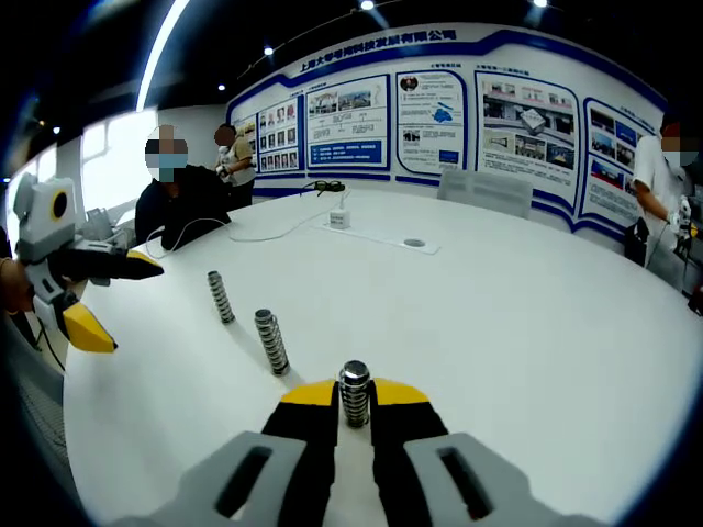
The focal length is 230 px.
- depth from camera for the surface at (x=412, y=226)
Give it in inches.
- approximately 20.6 inches
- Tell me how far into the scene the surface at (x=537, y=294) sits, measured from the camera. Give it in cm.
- approximately 25.5 centimeters
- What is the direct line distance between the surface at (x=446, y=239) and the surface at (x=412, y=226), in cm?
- approximately 10.2 centimeters
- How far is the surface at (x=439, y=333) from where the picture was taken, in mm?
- approximately 206 millimeters
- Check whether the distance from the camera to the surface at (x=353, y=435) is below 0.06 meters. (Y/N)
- N
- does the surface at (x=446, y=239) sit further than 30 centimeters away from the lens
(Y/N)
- Y
